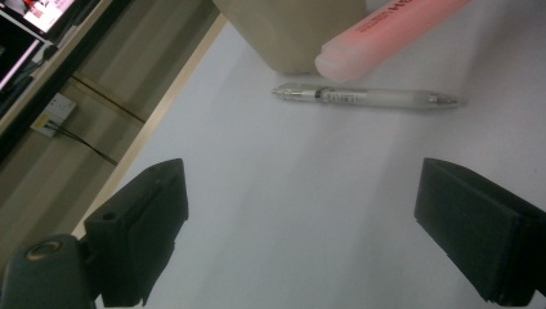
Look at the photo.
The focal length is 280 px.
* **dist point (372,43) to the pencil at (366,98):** 7.3 centimetres.
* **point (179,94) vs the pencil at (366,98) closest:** The pencil at (366,98).
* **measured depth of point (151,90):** 146.5 centimetres.
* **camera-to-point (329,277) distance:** 15.3 centimetres.
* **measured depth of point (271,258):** 17.9 centimetres.
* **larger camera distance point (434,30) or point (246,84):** Point (246,84).
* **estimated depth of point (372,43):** 11.9 centimetres.
